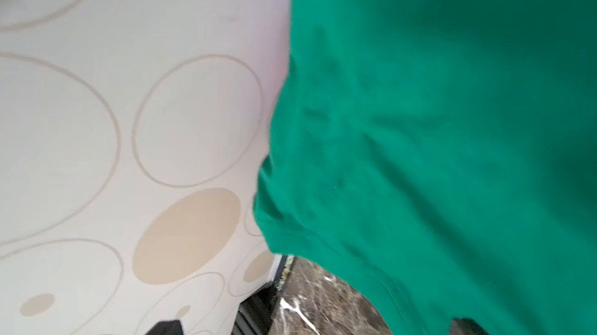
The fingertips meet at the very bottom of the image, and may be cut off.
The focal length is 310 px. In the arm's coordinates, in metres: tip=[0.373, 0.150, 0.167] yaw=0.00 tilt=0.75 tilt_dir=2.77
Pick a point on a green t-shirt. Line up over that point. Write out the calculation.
Green t-shirt: at (518, 127)
Where the gripper would land: (420, 237)
Gap right in the picture: about 0.036 m
Gap up in the picture: about 0.055 m
Picture right, in the arm's axes = (cos(yaw), sin(yaw)) = (cos(0.00), sin(0.00)) = (1.000, 0.000)
Picture up, in the arm's axes = (-sin(yaw), cos(yaw)) = (0.000, 1.000)
Move = gap right * picture right + gap up * picture up = 0.036 * (1.000, 0.000) + 0.055 * (0.000, 1.000) = (0.036, 0.055) m
Target = tip + move = (0.373, 0.150) + (0.036, 0.055) = (0.409, 0.205) m
Length of the move = sqrt(0.036^2 + 0.055^2) = 0.066 m
Lined up already (within 0.02 m)? 0.066 >= 0.02, so no
